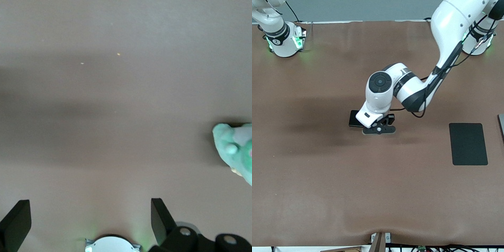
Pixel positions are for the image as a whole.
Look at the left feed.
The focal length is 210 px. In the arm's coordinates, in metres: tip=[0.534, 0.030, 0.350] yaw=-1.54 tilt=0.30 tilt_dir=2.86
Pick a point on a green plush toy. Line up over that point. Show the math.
Green plush toy: at (250, 156)
Where the gripper would land: (112, 95)
Offset right in the image ≈ 0.259 m
Offset up in the image ≈ -0.076 m
Image right, in the arm's axes = (cos(yaw), sin(yaw)) = (cos(-1.54), sin(-1.54)) = (0.031, -1.000)
Image up, in the arm's axes = (-sin(yaw), cos(yaw)) = (1.000, 0.031)
Move = offset right * image right + offset up * image up = 0.259 * (0.031, -1.000) + (-0.076) * (1.000, 0.031) = (-0.068, -0.261) m
Target = tip + move = (0.534, 0.030) + (-0.068, -0.261) = (0.466, -0.231) m
Length of the move = sqrt((-0.068)^2 + (-0.261)^2) = 0.270 m
Already lined up (within 0.02 m)? 0.270 >= 0.02, so no
